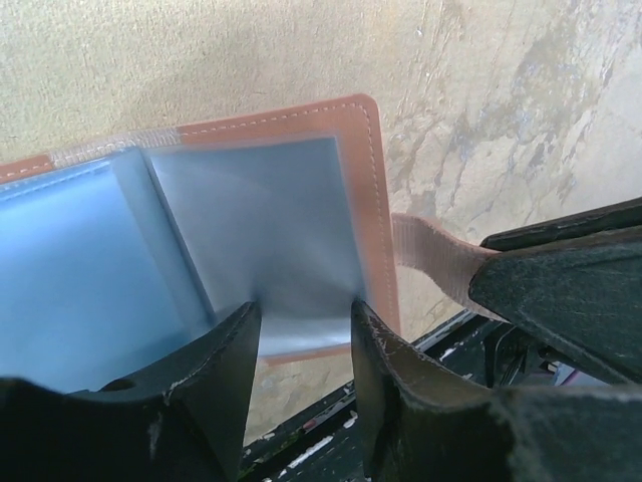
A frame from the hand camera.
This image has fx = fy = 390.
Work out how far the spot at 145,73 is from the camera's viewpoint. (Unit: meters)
0.122
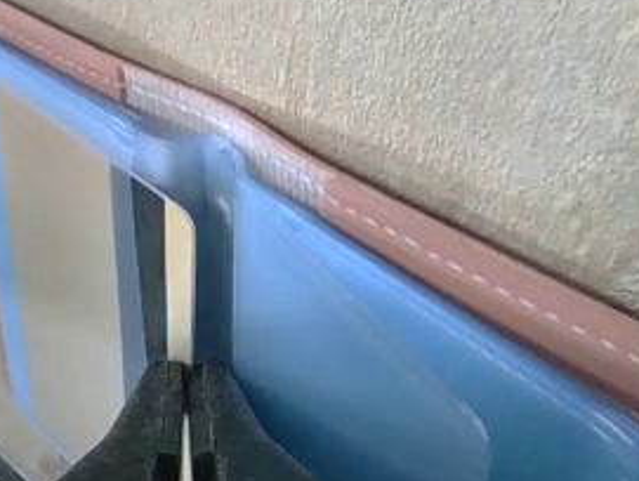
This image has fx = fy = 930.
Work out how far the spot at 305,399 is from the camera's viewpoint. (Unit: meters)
0.137
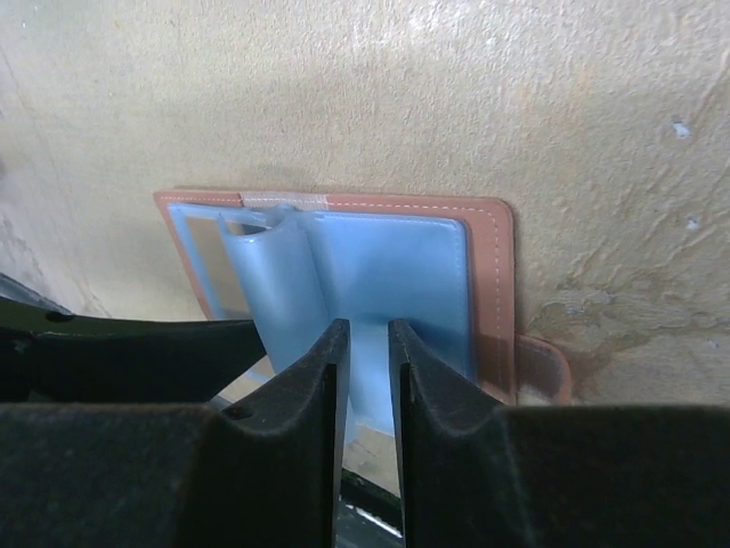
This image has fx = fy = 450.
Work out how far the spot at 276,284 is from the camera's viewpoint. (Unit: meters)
0.150
